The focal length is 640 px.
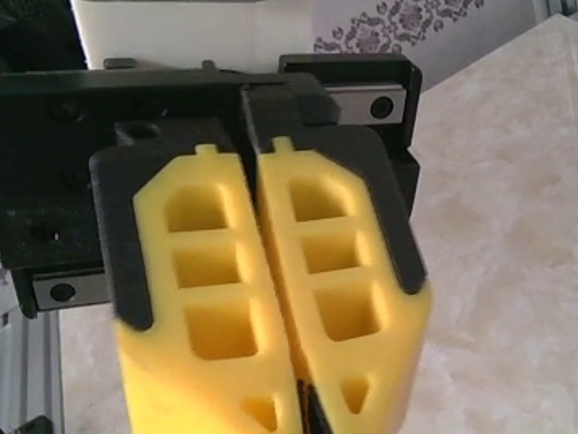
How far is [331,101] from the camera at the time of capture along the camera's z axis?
0.450 feet

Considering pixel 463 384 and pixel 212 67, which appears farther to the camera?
pixel 463 384

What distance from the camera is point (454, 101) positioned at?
735mm

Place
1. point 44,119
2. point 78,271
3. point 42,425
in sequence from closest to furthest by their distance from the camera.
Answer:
1. point 44,119
2. point 78,271
3. point 42,425

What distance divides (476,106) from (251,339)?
657 millimetres

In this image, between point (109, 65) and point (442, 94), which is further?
point (442, 94)

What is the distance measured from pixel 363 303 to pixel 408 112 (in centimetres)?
7.4

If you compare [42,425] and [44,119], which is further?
[42,425]

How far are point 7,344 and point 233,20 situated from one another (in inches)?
28.46

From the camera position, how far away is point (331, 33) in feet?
2.493

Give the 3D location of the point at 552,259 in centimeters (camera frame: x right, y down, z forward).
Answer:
(21.8, 3.5, 51.2)

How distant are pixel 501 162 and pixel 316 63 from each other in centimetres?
51.0

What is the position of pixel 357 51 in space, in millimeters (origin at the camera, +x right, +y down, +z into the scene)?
(83, -199, 781)

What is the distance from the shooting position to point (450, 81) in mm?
768

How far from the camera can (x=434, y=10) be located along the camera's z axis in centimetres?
78.4

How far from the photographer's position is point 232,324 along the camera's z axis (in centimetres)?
10.5

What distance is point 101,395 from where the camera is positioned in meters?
0.629

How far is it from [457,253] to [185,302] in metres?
0.492

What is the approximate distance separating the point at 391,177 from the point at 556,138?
551 millimetres

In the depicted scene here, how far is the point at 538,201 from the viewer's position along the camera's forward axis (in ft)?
1.860

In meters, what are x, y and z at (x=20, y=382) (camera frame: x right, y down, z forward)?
(-0.292, 0.181, 0.699)

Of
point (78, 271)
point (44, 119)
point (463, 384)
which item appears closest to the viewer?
point (44, 119)

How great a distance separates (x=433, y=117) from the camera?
73.1 centimetres
